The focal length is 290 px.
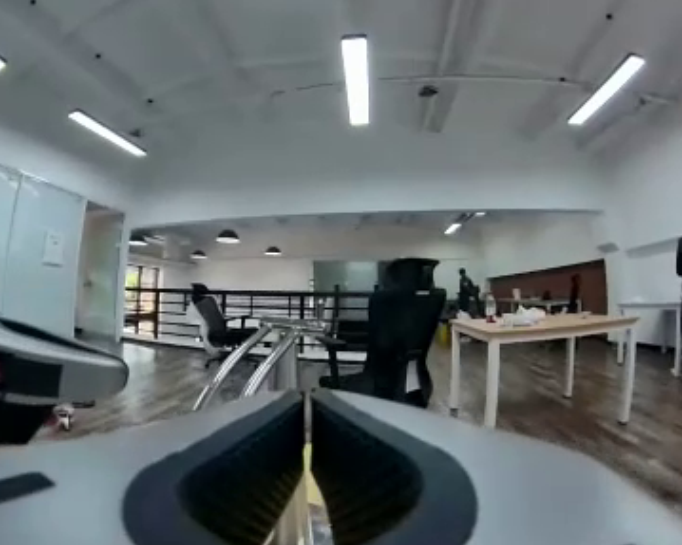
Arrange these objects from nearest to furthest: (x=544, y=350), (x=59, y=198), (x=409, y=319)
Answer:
1. (x=409, y=319)
2. (x=59, y=198)
3. (x=544, y=350)

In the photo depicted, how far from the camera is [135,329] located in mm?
4708

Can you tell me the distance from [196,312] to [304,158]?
2.823 m

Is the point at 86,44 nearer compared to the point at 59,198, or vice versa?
the point at 86,44

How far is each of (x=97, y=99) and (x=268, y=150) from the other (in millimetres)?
2806

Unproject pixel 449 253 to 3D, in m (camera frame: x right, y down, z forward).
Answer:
(2.201, -0.366, 5.700)

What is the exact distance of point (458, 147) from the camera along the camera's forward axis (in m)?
4.059

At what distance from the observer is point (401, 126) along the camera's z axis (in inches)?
164.34

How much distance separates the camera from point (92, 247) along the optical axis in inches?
164.93

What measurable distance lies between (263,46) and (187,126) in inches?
87.58

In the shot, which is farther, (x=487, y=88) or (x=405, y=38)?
(x=487, y=88)

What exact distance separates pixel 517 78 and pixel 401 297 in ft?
8.945

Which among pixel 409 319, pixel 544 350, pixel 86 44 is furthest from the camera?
pixel 544 350

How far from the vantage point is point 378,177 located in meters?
4.177

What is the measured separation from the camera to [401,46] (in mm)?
2689

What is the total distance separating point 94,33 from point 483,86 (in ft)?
15.817

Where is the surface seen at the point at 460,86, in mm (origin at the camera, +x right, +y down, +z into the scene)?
(1577, -2316, 3119)

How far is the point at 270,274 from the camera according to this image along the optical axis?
5.398m

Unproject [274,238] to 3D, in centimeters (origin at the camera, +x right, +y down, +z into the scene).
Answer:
(-128.6, -66.2, 541.2)

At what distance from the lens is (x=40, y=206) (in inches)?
105.73

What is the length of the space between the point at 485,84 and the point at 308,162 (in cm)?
274.0

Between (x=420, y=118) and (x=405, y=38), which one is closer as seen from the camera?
(x=405, y=38)

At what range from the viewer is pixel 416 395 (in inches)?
57.70
